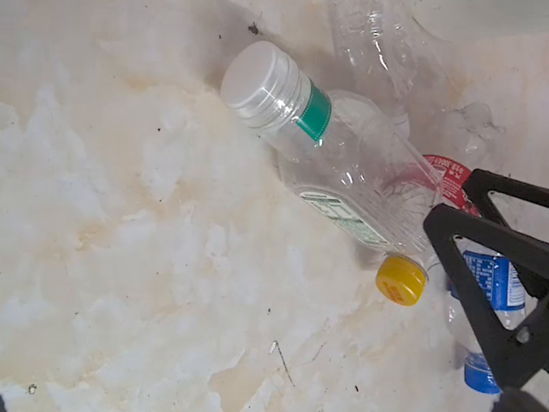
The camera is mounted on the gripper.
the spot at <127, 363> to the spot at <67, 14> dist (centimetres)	15.8
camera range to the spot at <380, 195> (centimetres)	32.2
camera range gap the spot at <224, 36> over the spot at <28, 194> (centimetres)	6.7
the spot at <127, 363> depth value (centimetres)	25.6
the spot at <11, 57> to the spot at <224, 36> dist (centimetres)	11.8
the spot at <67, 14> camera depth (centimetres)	21.8
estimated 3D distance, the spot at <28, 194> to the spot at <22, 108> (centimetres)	3.5
